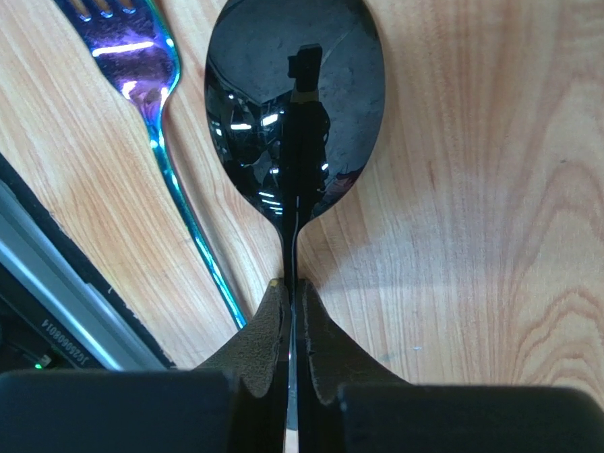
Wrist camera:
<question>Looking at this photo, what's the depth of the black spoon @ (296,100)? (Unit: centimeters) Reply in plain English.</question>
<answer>About 10.0 cm from the camera.</answer>
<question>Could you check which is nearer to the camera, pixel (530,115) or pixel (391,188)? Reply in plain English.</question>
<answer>Pixel (530,115), by the look of it.</answer>
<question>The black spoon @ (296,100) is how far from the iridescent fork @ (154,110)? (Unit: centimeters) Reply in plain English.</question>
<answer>Close to 4.1 cm.</answer>
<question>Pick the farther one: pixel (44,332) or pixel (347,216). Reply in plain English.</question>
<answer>Pixel (44,332) sits farther back.</answer>
